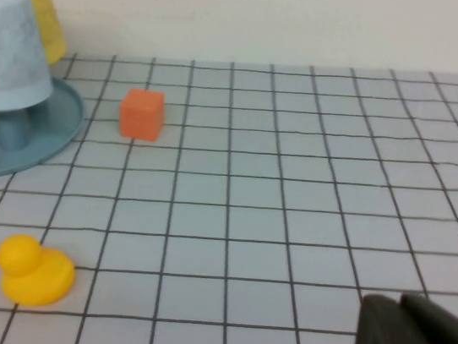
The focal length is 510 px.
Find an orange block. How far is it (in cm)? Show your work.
Pixel: (141, 106)
Endpoints: (137, 137), (145, 90)
Apparent span = sqrt((145 - 137)^2 + (137 - 90)^2) = 48 px
Actual span: about 4.7 cm
Depth = focal length * actual span / apparent span = 510 * 4.7 / 48 = 49.9 cm
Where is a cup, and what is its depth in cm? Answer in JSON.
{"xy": [53, 40], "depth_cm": 46.8}
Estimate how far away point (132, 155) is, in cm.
47.1
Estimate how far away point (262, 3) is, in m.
0.571
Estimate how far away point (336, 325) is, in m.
0.341
